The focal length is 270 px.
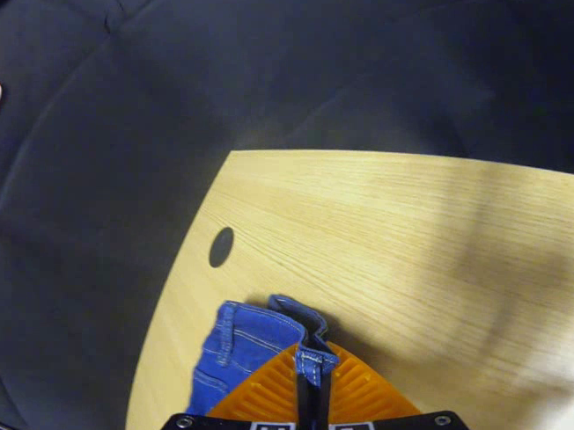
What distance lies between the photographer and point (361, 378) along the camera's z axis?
0.090 metres

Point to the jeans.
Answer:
[242, 344]

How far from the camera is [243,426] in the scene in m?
0.056

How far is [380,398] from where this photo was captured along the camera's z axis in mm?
73

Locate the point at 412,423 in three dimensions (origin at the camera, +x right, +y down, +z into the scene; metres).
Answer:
(0.038, 0.073, 0.048)

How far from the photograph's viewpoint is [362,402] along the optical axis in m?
0.073

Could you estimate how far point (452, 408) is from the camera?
80mm

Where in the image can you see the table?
(467,256)

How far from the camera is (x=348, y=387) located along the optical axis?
0.278 ft

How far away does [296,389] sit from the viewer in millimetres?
84

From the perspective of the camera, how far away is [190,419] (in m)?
0.056
